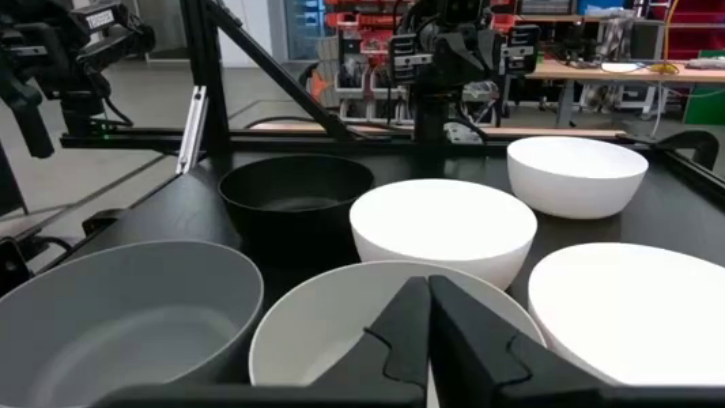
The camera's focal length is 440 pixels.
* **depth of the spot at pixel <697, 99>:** 142.1 in
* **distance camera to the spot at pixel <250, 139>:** 30.1 in
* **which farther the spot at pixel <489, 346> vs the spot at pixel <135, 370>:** the spot at pixel <135, 370>
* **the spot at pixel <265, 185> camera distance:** 20.5 in
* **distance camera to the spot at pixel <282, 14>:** 188.0 in
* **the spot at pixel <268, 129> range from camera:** 31.4 in
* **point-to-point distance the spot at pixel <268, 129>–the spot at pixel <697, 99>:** 165.2 in
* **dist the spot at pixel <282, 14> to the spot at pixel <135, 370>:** 197.0 in
